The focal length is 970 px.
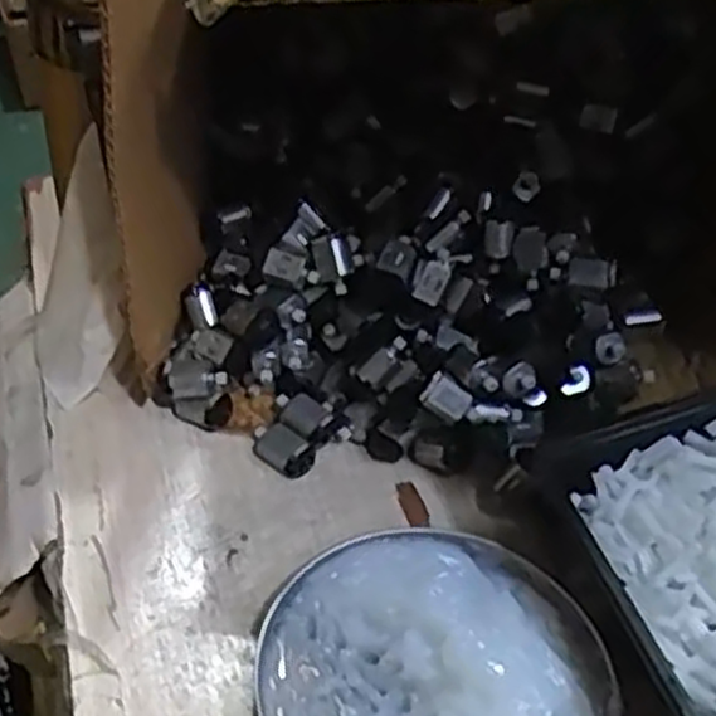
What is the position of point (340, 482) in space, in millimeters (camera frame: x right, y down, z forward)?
(-9, 62, 476)

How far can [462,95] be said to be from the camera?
569 millimetres

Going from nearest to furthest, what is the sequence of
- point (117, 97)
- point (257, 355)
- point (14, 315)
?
1. point (117, 97)
2. point (257, 355)
3. point (14, 315)

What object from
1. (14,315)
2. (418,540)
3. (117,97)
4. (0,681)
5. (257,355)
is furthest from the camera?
(0,681)

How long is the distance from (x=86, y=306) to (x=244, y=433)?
0.337 ft

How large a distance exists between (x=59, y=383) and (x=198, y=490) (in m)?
0.10

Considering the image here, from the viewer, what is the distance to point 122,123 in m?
0.40

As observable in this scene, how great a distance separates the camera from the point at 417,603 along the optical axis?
40.8 centimetres

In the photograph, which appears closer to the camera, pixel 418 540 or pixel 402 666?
pixel 402 666

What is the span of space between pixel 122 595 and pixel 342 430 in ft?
0.45

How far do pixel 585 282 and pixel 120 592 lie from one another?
26.7cm

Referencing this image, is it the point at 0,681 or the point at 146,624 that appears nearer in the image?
the point at 146,624

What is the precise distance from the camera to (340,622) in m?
0.41

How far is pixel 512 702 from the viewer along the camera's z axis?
14.78 inches

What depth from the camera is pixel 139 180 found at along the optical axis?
0.44 m

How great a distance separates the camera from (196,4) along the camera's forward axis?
0.36m

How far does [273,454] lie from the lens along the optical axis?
476 mm

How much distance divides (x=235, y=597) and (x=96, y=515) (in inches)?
3.12

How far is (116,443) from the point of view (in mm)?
478

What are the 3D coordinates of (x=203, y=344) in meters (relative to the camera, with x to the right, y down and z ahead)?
(-0.079, -0.006, 0.490)

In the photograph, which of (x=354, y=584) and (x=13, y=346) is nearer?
(x=354, y=584)

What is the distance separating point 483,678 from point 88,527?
0.19 m

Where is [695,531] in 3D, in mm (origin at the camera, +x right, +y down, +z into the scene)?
(143, 75, 422)
